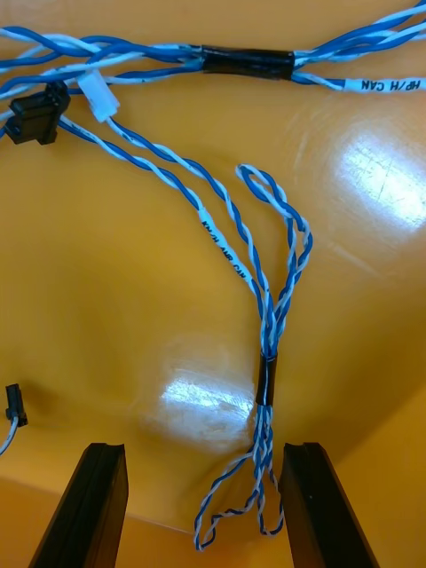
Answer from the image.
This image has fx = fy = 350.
farther from camera: point (x=67, y=509) than point (x=377, y=321)? Return a boolean. -> false
Based on this photo, what's the distance between point (x=236, y=171) and point (x=65, y=154) (cm)? Digits only. -> 3.9
What is the direct line distance between point (x=378, y=112) and point (x=377, y=321) (cm)? Digits only. -> 5.8
What distance separates point (x=140, y=249) from the camera (cm)? Digits only. -> 9.0
